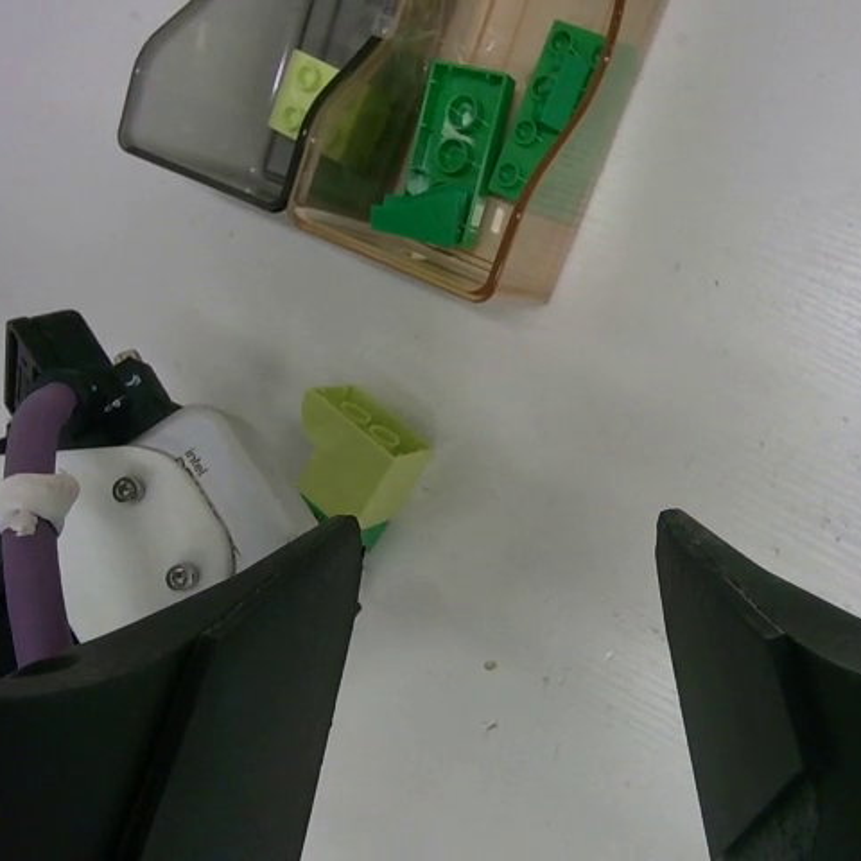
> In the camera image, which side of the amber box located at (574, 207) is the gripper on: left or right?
left
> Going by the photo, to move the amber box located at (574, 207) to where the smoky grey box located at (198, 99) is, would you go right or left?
left
